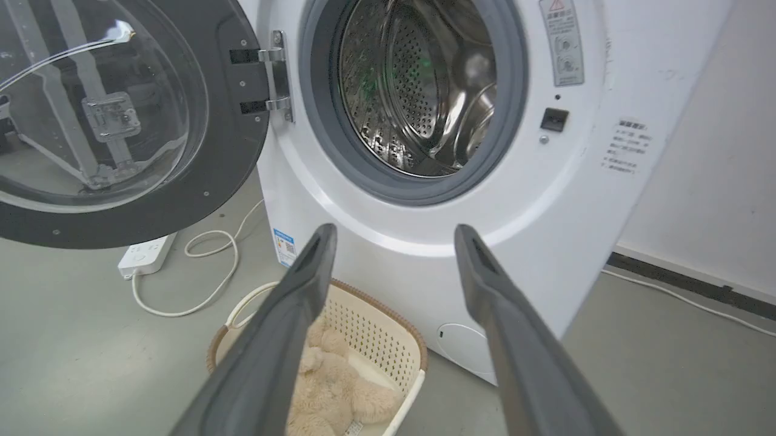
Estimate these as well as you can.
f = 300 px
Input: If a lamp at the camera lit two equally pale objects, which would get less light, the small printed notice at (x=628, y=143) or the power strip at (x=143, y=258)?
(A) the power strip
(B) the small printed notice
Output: (A) the power strip
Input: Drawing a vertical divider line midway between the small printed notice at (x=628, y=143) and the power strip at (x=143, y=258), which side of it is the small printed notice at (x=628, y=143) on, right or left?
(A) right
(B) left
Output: (A) right
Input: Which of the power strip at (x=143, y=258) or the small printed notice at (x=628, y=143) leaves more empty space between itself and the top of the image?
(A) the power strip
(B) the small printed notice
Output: (A) the power strip
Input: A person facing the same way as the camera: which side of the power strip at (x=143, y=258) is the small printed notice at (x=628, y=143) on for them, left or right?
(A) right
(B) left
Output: (A) right
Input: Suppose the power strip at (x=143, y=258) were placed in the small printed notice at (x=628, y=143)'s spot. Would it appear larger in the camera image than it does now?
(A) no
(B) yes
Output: (B) yes
